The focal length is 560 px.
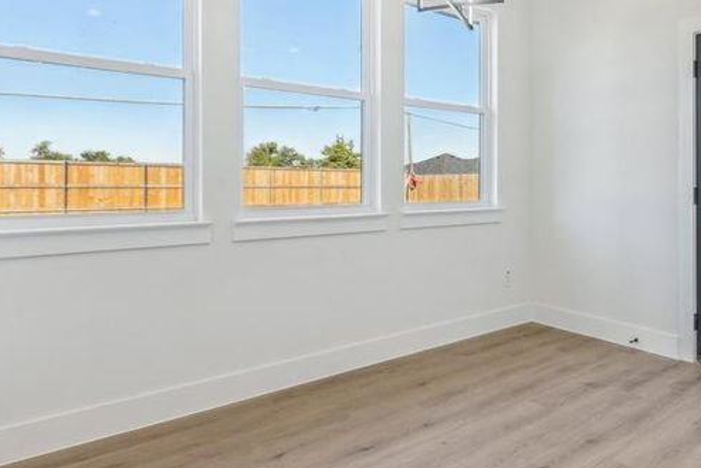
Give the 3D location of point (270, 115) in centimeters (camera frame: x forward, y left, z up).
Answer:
(338, 47, 73)

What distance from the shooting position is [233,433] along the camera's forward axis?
9.56 feet

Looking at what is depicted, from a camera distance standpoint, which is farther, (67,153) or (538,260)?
(538,260)

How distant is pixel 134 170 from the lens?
3.02 metres

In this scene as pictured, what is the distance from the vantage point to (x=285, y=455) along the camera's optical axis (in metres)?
2.66

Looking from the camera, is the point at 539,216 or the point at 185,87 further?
the point at 539,216

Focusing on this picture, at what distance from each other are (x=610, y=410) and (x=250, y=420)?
1.89 meters

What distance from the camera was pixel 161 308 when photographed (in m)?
3.05

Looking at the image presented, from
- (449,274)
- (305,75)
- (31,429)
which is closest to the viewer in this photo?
(31,429)

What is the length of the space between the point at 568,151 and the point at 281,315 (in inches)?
101

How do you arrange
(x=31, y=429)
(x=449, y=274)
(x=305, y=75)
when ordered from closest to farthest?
1. (x=31, y=429)
2. (x=305, y=75)
3. (x=449, y=274)

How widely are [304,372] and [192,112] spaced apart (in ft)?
5.41

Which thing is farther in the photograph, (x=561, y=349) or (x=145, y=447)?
(x=561, y=349)

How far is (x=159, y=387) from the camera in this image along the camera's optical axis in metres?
3.09

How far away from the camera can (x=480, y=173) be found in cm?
445

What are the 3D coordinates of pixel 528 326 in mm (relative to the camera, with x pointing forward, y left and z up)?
(4527, -1485, -756)

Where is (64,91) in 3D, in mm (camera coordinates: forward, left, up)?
(2814, 1347, 699)

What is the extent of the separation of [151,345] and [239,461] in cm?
79

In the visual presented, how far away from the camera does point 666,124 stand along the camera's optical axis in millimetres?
3546

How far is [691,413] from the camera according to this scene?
9.22 ft

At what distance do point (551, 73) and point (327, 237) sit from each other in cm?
239

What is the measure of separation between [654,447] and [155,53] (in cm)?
314

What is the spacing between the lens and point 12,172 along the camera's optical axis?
274 cm
